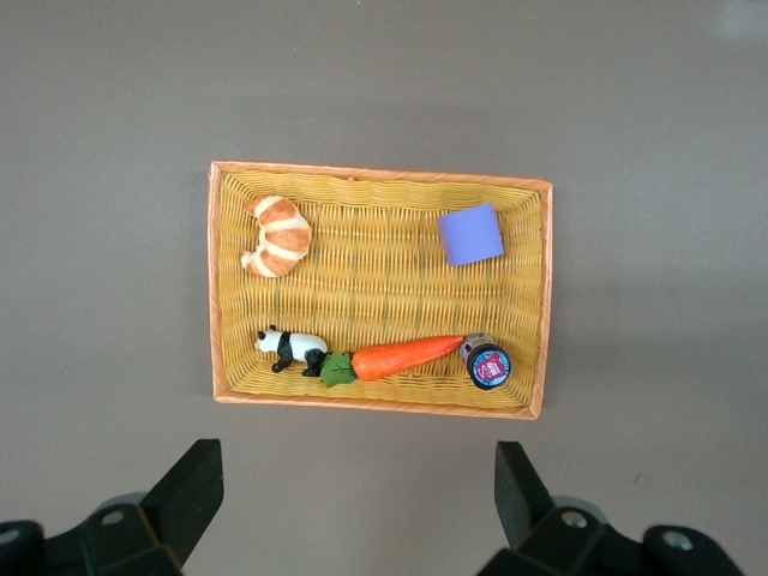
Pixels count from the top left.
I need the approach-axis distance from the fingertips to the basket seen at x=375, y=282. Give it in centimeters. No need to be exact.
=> 44 centimetres.
